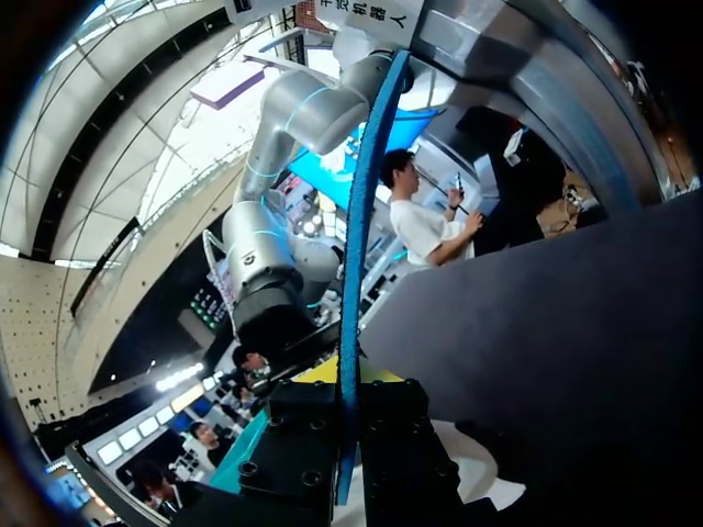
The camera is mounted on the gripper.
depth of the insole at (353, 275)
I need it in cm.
8.0
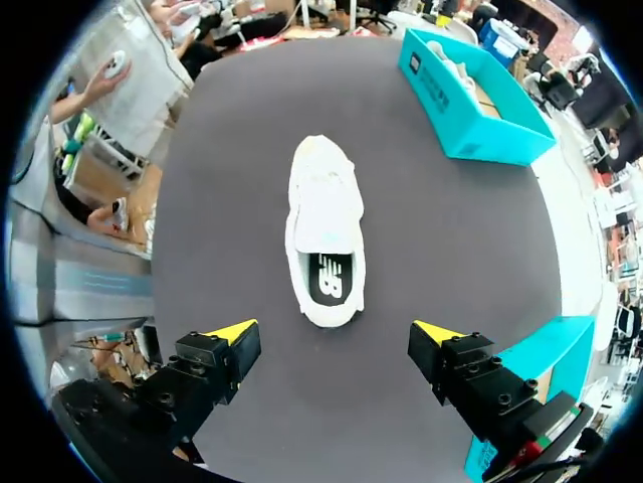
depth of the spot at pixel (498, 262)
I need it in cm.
32.4
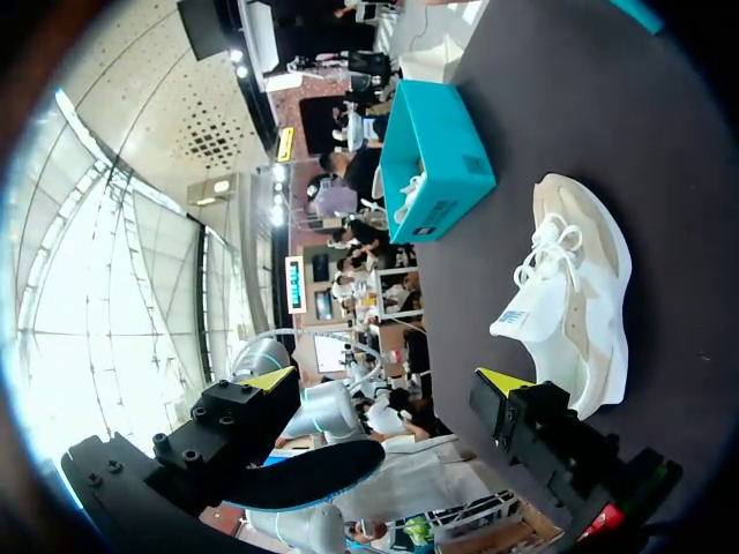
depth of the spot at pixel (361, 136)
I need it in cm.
264.7
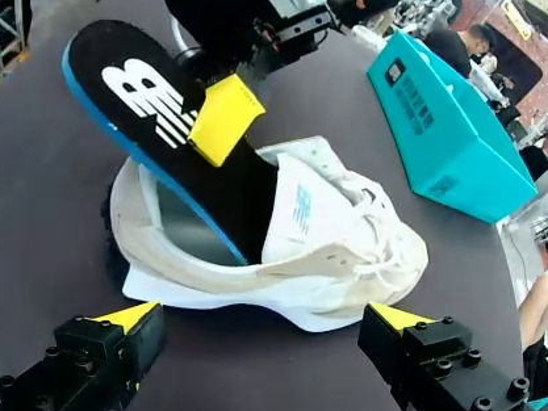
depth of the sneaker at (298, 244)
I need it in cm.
14.9
